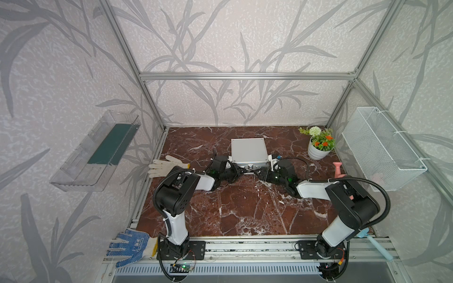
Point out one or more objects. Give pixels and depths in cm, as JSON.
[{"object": "green circuit board", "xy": [186, 267], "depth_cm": 71.2}, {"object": "potted artificial flower plant", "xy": [321, 142], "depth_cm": 94.6}, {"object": "white wire mesh basket", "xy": [392, 167], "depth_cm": 61.9}, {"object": "blue dotted work glove", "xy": [134, 244], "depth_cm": 76.5}]
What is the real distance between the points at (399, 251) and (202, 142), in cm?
111.2
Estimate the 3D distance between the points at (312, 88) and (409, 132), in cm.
52.1
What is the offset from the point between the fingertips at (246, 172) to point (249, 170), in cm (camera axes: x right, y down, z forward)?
2.0, -0.4, 3.2
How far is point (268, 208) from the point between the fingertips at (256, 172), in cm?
18.6
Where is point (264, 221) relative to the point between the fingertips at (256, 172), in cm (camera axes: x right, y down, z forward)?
3.0, 21.8, -8.8
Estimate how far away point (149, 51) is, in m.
0.875
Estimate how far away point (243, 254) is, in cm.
74.5
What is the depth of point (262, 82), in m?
1.020
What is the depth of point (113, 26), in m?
0.760
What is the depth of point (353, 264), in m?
0.725
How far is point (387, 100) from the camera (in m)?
0.792
